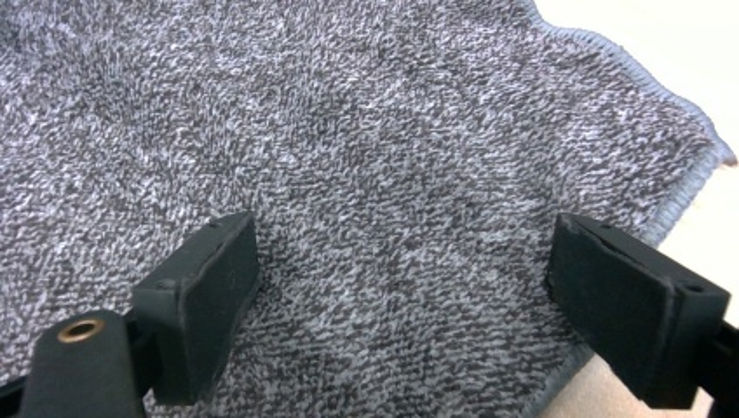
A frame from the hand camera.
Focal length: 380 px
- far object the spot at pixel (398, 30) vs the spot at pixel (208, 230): the spot at pixel (398, 30)
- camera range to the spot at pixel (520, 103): 108 millimeters
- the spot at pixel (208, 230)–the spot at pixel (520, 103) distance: 90 millimeters
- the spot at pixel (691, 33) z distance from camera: 136 millimeters
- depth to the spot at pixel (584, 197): 95 millimeters
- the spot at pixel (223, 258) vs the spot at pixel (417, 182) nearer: the spot at pixel (223, 258)
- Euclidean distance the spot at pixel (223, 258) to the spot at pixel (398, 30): 92 millimeters
